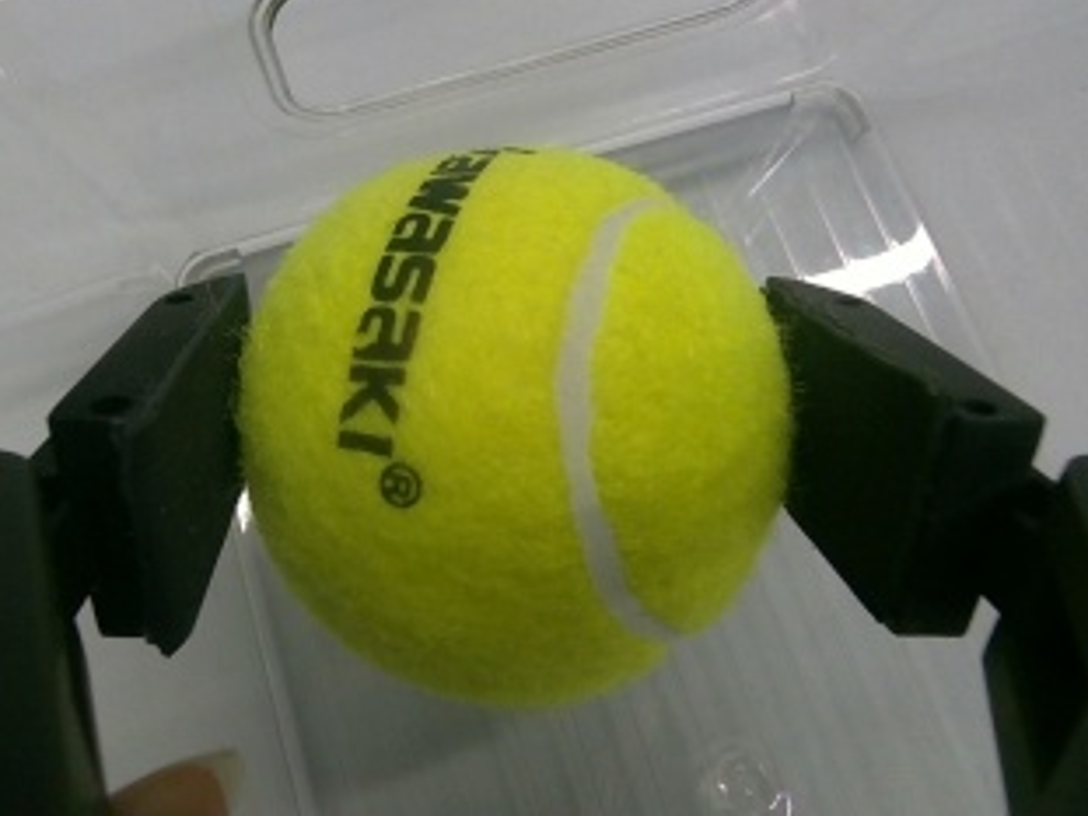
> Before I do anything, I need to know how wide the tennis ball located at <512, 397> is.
0.066 m
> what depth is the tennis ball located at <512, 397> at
0.077 m
